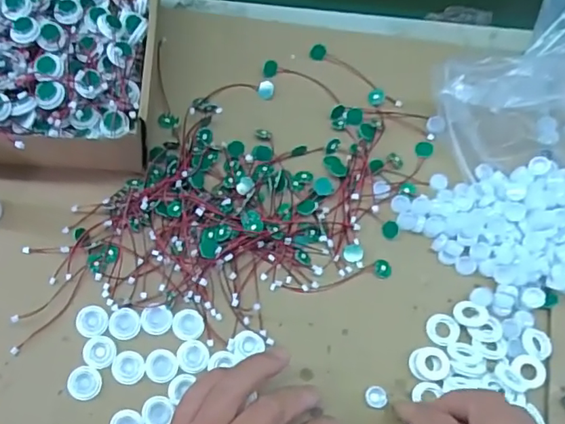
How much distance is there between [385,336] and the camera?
0.406 meters

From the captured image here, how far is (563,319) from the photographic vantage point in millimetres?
430

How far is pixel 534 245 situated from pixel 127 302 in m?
0.307

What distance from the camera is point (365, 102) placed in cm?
48.7

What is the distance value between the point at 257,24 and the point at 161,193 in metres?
0.200

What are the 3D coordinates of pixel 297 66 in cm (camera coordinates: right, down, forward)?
(1.1, -12.7, 49.2)

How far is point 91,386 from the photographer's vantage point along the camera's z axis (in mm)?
348

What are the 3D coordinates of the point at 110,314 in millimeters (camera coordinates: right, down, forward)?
(-125, 74, 369)

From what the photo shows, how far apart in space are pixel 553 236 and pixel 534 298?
2.01 inches

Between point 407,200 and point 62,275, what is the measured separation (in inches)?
10.87

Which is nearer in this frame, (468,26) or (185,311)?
(185,311)

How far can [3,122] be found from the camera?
373 millimetres

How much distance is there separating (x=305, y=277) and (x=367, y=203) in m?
0.080

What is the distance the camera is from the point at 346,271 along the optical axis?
419 millimetres

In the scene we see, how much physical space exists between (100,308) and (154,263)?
5.2 centimetres

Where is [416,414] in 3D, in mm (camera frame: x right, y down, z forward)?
(82, 126, 341)

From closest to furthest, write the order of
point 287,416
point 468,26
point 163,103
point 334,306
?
point 287,416 < point 334,306 < point 163,103 < point 468,26

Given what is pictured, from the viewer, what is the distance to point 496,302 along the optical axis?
0.425 m

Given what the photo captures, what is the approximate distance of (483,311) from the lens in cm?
41.6

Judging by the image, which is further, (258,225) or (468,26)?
(468,26)

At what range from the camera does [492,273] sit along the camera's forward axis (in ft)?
1.411

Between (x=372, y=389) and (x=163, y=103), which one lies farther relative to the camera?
(x=163, y=103)

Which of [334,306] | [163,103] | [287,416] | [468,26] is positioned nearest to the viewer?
[287,416]
